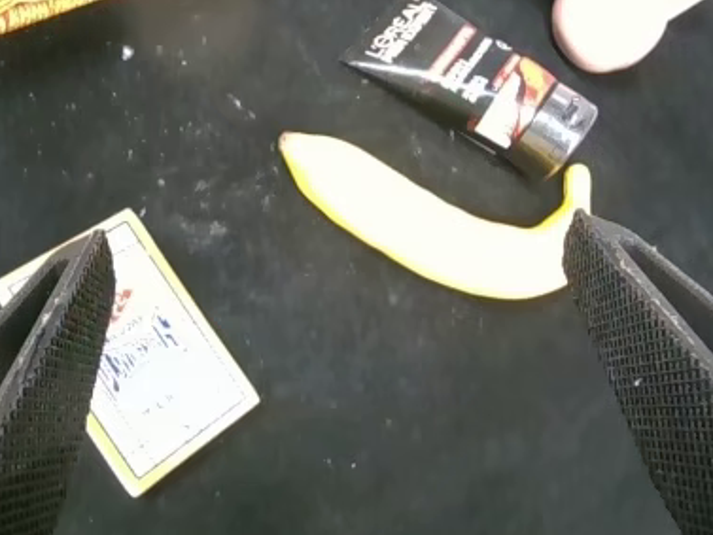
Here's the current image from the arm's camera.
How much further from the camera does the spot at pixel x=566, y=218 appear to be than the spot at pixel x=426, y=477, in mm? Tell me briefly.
Something like 52 millimeters.
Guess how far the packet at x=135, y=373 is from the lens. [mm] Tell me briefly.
Roughly 227 millimeters from the viewpoint.
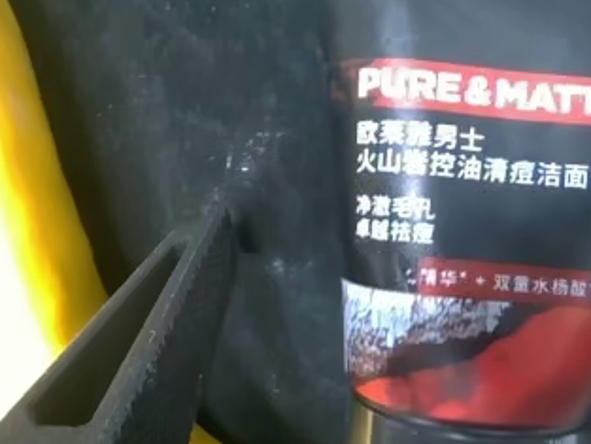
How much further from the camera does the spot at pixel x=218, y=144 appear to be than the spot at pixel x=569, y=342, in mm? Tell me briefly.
Something like 38 millimeters.
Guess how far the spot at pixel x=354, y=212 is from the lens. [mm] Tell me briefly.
Roughly 101 millimeters from the viewpoint.
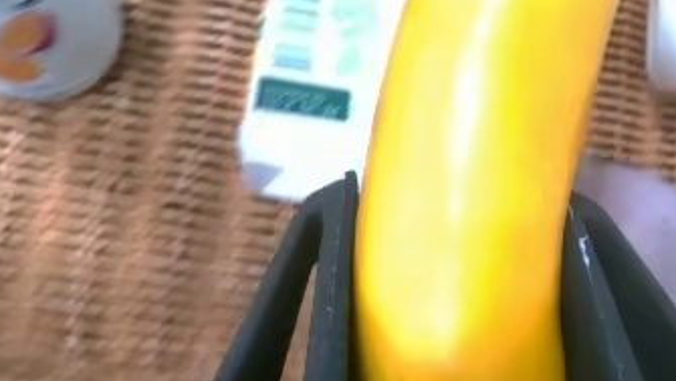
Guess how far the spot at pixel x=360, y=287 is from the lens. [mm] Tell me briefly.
Roughly 97 millimeters from the viewpoint.
